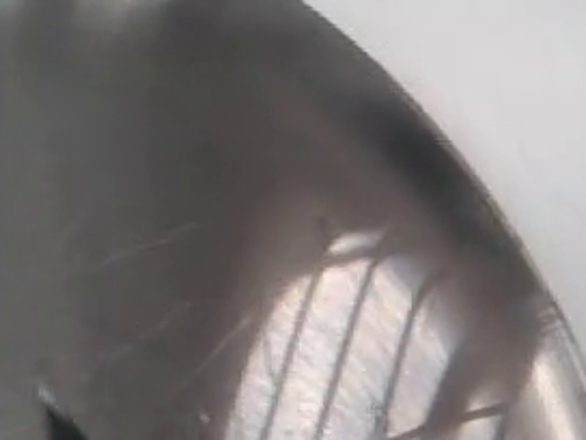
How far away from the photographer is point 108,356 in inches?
6.68

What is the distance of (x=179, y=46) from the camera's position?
199 mm

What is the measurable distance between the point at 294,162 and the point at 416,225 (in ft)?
0.128

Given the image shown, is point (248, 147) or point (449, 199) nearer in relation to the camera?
point (248, 147)

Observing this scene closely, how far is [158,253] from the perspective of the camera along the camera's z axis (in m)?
0.184

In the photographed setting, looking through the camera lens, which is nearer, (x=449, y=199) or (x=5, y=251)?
(x=5, y=251)

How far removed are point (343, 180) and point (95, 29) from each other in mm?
62

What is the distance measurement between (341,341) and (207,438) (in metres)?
0.041

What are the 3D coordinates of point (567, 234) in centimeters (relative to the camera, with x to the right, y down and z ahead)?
(7.7, 0.4, 29.0)

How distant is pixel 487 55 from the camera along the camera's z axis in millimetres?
285

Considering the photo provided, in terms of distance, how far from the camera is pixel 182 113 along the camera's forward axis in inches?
7.75

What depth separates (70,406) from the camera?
162mm

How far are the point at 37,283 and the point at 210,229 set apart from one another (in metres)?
0.037

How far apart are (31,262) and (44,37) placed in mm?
38

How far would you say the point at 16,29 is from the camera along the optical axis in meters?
0.176

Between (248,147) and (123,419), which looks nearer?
(123,419)

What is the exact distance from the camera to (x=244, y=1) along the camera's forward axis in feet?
0.703

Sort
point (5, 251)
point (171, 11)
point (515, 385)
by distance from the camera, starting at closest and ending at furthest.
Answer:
1. point (5, 251)
2. point (171, 11)
3. point (515, 385)

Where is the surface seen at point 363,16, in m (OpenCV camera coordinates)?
(0.016, -0.047, 0.248)

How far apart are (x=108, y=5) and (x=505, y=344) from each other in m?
0.122

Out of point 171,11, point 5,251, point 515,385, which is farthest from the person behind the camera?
point 515,385

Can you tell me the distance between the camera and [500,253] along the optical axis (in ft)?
0.857

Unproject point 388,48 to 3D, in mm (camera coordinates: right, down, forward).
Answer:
(23, -40, 251)
